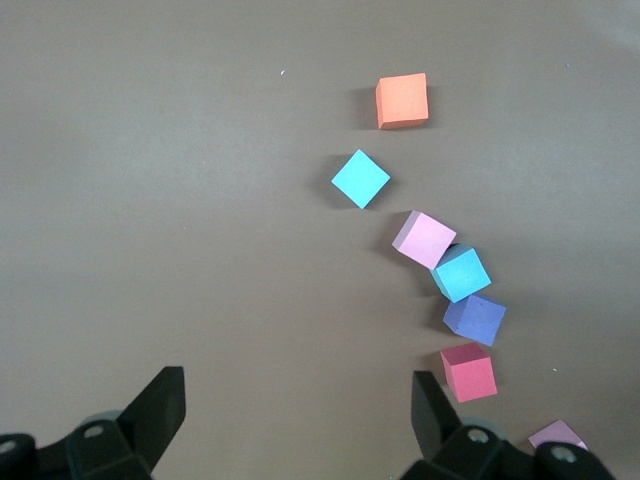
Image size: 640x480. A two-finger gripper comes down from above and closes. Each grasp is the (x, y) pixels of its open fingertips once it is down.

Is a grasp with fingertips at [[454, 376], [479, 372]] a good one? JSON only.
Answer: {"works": false, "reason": "too_narrow"}

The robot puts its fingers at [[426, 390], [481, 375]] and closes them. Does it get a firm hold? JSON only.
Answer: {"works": false, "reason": "finger_hits_object"}

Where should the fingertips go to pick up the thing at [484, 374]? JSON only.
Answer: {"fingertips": [[438, 373], [494, 364]]}

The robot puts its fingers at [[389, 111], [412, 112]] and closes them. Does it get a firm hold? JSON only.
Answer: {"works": false, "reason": "too_narrow"}

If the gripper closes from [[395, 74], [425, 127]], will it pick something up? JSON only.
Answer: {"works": true}

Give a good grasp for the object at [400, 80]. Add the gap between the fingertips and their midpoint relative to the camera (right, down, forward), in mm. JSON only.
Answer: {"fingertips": [[387, 73], [398, 135]], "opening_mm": 88, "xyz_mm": [100, -200, 554]}

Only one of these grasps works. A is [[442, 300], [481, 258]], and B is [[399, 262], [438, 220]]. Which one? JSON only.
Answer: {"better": "A", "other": "off_balance"}

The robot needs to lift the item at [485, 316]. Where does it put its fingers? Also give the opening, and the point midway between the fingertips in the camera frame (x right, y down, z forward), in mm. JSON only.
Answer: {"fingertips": [[432, 287], [479, 255]], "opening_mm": 85, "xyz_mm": [200, 41, 583]}

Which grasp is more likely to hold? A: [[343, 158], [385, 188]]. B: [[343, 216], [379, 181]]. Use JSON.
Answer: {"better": "A", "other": "finger_hits_object"}

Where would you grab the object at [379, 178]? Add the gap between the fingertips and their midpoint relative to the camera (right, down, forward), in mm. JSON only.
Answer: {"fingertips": [[338, 162], [379, 198]], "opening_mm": 79, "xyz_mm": [53, -94, 567]}

